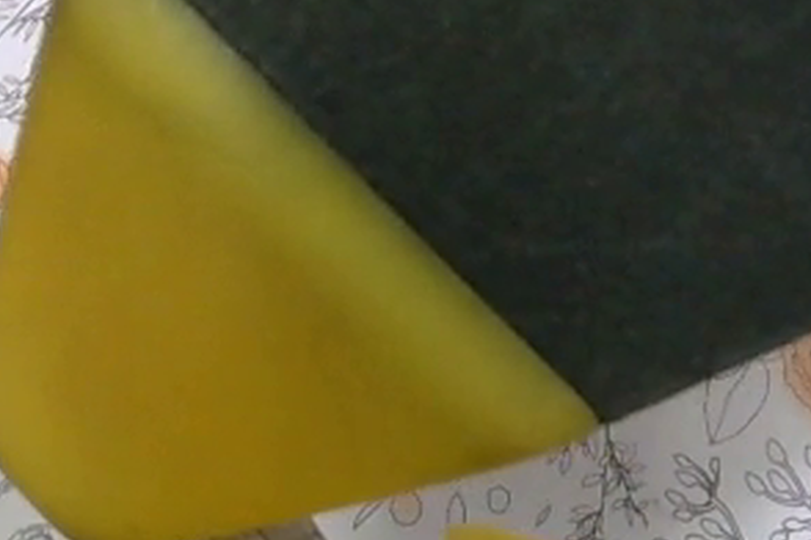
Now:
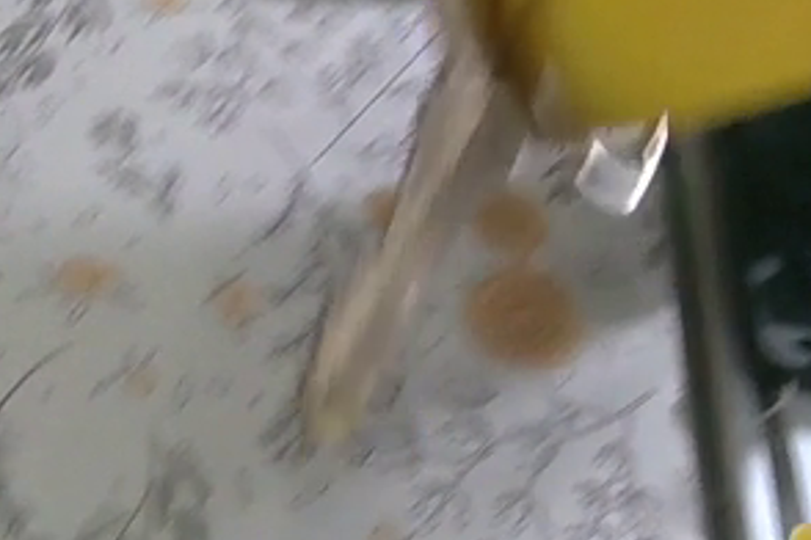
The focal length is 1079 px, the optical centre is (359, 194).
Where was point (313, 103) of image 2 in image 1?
hidden
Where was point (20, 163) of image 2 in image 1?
hidden
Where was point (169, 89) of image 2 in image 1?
hidden
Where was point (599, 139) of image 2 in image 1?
moved
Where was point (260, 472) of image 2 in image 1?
out of view
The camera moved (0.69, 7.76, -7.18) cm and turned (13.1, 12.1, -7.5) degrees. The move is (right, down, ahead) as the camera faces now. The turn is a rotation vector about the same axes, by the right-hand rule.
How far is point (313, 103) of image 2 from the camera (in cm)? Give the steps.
Match in image 1: hidden, so can't triangulate
Estimated depth ≈ 39.5 cm
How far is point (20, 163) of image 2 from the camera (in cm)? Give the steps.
Match in image 1: hidden, so can't triangulate
Estimated depth ≈ 35.5 cm
